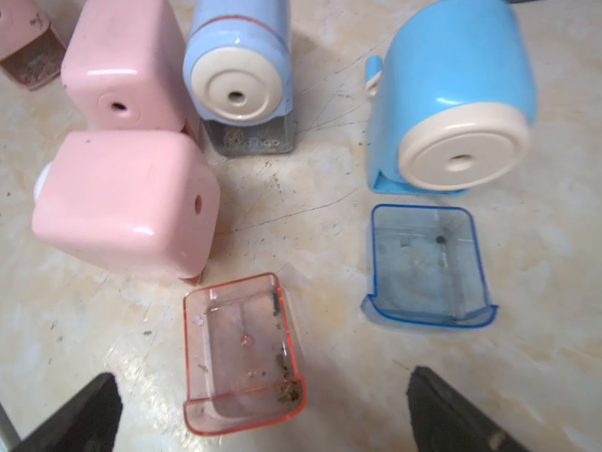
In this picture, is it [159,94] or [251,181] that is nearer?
[159,94]

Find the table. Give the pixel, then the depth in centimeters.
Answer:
[339, 424], 15.8 centimeters

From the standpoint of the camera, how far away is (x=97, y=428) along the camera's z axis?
0.079 metres

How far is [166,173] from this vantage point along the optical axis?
0.389ft

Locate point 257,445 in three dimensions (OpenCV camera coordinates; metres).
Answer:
(-0.023, 0.105, 0.154)

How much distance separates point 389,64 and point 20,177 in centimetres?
27.5

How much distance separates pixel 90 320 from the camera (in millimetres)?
172

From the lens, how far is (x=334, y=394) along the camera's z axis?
16.3cm

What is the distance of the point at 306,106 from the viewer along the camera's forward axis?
23.2 cm

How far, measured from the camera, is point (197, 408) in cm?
15.8

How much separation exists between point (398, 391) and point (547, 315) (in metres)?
0.089

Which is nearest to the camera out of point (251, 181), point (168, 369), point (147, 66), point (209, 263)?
point (147, 66)

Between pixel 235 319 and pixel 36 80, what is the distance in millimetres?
267

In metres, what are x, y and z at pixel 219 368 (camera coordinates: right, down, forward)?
(-0.047, 0.075, 0.165)

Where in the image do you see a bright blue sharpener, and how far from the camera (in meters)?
(450, 96), 0.132 meters

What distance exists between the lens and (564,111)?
22.9 centimetres

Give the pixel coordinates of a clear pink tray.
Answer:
(244,355)

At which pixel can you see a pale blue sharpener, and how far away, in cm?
(237, 54), 13.6 cm

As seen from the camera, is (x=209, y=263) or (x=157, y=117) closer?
(x=157, y=117)

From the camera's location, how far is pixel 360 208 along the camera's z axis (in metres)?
0.202

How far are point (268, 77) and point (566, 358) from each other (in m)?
0.201

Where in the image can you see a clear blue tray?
(429,266)
